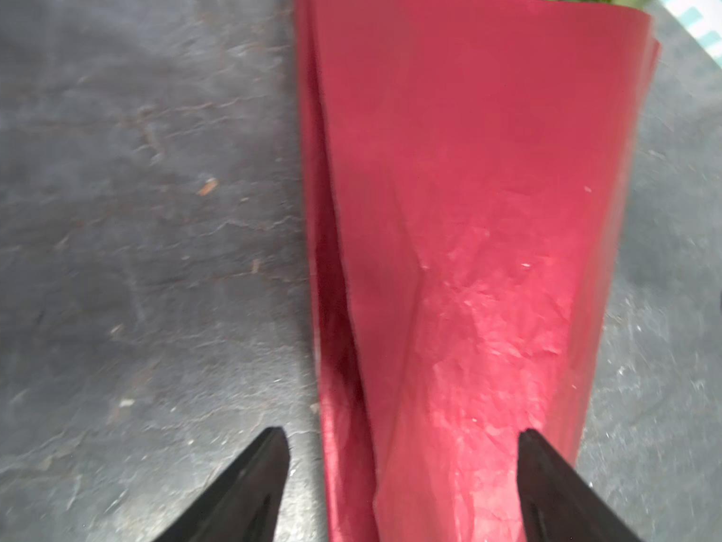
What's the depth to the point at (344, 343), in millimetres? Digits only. 160
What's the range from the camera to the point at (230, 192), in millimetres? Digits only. 160
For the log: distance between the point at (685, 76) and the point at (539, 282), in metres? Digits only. 0.428
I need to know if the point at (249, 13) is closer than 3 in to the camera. no
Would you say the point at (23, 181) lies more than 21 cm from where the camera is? no
